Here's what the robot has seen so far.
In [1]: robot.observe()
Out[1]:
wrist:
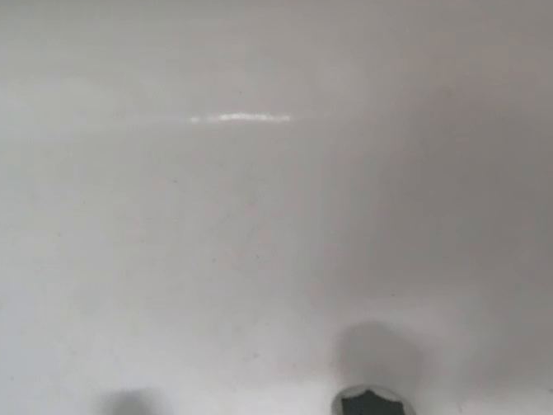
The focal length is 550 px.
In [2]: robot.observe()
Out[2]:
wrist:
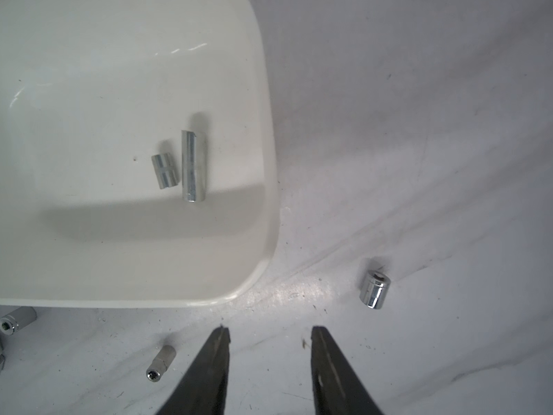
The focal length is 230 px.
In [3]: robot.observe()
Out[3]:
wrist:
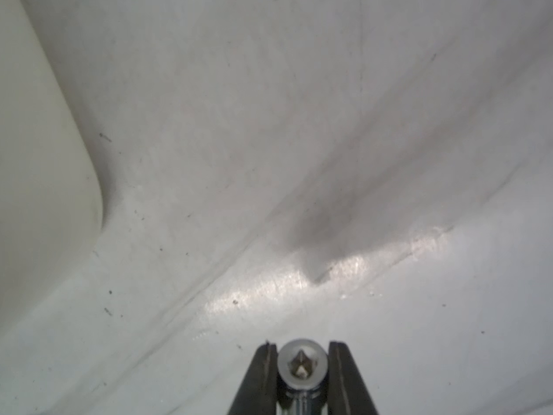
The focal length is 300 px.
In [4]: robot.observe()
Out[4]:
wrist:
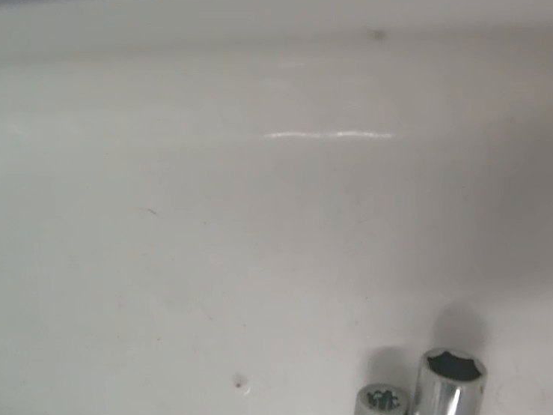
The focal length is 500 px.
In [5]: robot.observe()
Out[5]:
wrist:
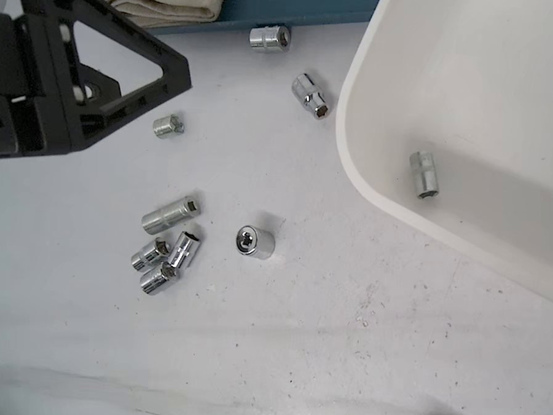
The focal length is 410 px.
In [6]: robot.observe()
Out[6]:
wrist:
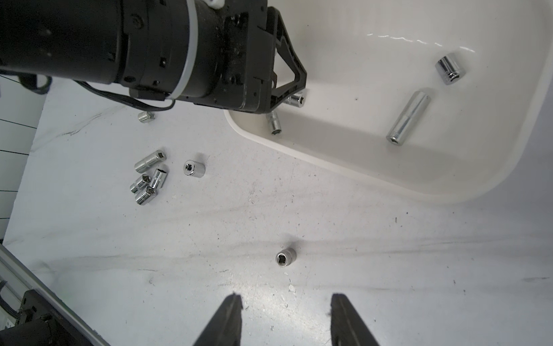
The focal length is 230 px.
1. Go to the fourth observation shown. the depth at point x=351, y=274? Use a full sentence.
The depth at point x=351, y=274 is 126 millimeters.
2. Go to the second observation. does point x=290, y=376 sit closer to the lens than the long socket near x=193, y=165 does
No
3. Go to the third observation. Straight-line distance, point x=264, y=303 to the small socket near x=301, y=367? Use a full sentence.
The Euclidean distance from point x=264, y=303 to the small socket near x=301, y=367 measures 52 millimeters.
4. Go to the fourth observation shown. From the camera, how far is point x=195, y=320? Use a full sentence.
The depth at point x=195, y=320 is 147 millimeters.
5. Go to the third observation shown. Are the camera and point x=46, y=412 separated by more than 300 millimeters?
No
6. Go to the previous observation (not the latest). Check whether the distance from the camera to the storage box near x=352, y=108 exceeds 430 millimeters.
No
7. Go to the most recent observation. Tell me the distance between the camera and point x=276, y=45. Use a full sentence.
Point x=276, y=45 has a depth from the camera of 176 millimeters.
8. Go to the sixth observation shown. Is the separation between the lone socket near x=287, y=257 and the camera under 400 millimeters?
Yes
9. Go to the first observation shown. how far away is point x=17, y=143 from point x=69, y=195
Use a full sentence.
Going straight from point x=69, y=195 to point x=17, y=143 covers 13 millimeters.
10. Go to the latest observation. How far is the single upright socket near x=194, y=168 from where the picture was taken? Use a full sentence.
The estimated depth of the single upright socket near x=194, y=168 from the camera is 303 millimeters.
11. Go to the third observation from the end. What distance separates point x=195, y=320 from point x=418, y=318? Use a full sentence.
The actual distance between point x=195, y=320 and point x=418, y=318 is close to 62 millimeters.
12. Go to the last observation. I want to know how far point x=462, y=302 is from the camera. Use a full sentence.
The z-distance from the camera to point x=462, y=302 is 185 millimeters.
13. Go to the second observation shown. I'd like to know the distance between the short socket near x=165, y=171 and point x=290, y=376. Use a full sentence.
Point x=290, y=376 lies at a distance from the short socket near x=165, y=171 of about 201 millimeters.
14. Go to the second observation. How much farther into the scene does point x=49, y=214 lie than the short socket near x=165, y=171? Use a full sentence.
Measured from the camera, point x=49, y=214 sits behind the short socket near x=165, y=171 by 28 millimeters.
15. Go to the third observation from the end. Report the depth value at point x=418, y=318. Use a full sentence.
The distance between the lens and point x=418, y=318 is 122 millimeters.
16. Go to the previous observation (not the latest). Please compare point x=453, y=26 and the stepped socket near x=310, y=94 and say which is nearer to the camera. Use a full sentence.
Between the stepped socket near x=310, y=94 and point x=453, y=26, the nearer to the camera turns out to be point x=453, y=26.
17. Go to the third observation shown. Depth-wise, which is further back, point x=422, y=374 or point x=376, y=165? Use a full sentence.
Between point x=422, y=374 and point x=376, y=165, the one lying at greater depth is point x=422, y=374.
